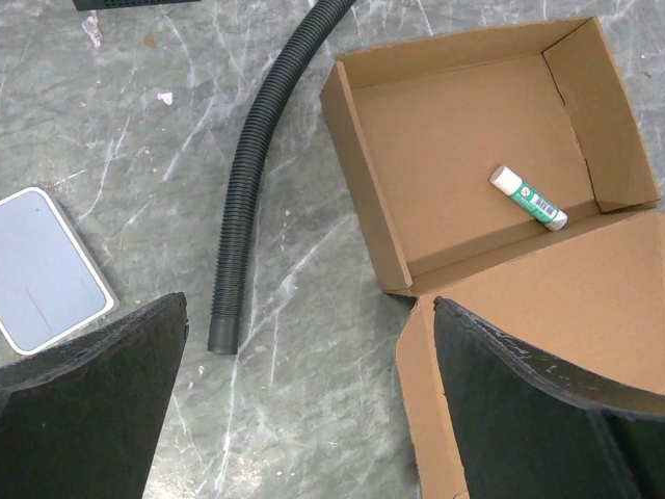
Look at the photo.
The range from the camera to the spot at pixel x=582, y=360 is 0.398 metres.
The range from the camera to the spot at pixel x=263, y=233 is 0.372 metres.
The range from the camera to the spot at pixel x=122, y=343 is 0.101 metres.
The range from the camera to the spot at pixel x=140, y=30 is 0.366 metres.
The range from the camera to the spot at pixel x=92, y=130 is 0.348 metres.
